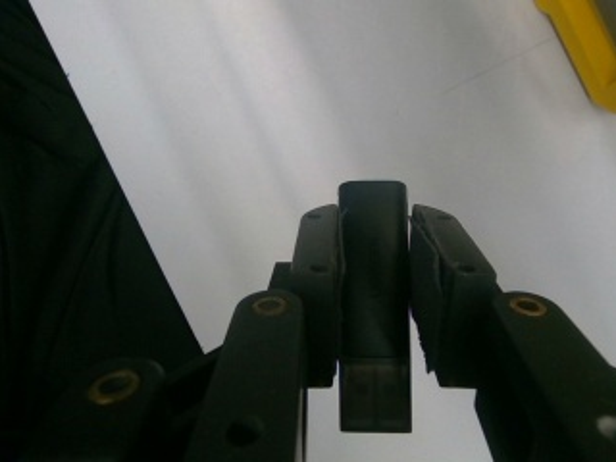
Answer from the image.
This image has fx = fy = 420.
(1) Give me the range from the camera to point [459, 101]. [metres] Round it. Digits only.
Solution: 0.25
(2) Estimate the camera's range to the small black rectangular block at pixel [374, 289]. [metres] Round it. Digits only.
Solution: 0.09
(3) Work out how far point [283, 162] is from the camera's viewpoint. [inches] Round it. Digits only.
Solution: 11
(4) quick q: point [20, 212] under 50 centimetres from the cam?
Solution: yes
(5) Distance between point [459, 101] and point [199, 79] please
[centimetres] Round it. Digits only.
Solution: 17
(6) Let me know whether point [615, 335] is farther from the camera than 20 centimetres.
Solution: yes
